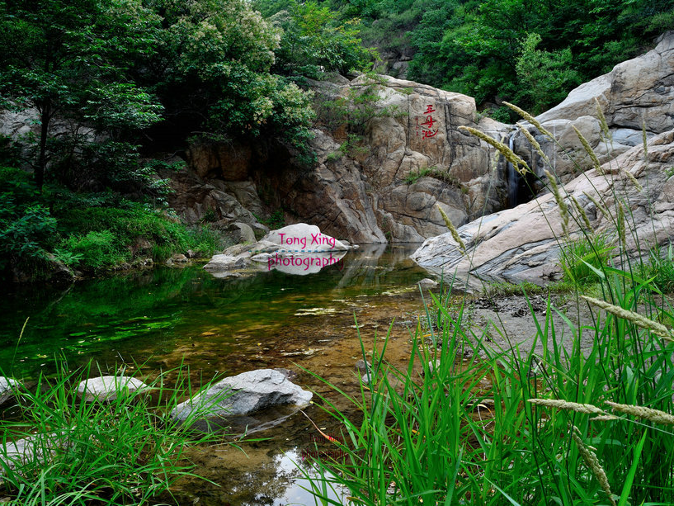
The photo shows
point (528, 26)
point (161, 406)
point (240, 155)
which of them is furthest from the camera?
point (528, 26)

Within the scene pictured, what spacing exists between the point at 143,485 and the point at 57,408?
48 centimetres

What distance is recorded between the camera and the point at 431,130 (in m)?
18.0

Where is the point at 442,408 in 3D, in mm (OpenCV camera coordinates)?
(269, 397, 1086)

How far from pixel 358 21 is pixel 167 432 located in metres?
21.5

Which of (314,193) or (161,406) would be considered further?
(314,193)

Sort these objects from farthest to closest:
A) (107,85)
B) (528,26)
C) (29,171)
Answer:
(528,26) > (29,171) > (107,85)

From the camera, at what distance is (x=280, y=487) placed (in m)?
1.66

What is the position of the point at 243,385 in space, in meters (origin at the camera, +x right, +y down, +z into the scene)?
(-0.53, 0.75, 2.36)

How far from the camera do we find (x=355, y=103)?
1797 cm

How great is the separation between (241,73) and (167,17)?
3012 millimetres

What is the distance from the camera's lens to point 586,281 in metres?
4.08

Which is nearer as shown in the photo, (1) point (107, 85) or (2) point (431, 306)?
(2) point (431, 306)

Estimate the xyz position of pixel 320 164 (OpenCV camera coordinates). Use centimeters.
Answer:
(-69, -363, 1730)

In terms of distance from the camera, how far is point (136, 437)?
1514 millimetres

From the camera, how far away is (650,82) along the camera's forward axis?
574 inches

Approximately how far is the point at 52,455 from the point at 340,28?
72.1 ft

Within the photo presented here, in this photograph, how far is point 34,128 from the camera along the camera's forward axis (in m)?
11.7

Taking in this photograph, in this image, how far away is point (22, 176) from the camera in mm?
8012

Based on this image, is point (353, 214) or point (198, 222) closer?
point (198, 222)

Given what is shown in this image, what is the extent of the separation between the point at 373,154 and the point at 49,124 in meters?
11.7

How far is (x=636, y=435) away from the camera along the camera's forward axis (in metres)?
0.99

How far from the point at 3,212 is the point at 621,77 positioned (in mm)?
18063
